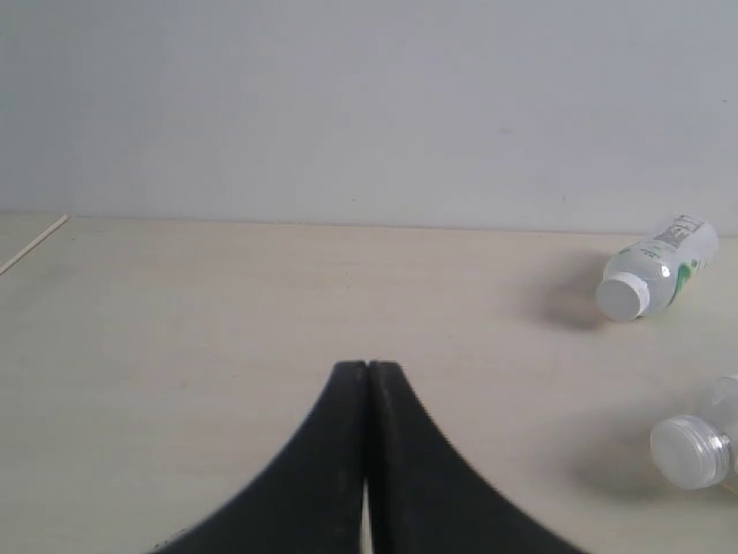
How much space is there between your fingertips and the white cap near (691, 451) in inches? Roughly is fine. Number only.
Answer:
11
